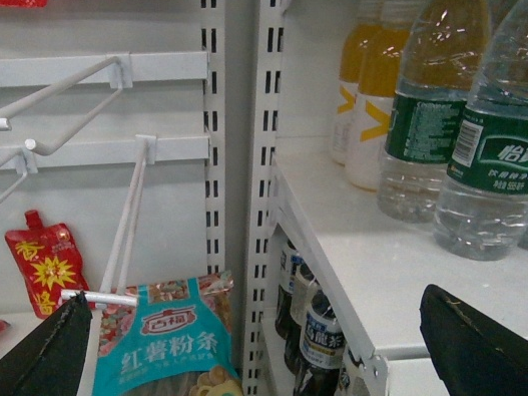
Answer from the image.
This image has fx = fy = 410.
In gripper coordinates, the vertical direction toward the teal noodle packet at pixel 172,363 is down.
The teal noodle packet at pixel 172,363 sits 40.7 centimeters from the gripper's fingertips.
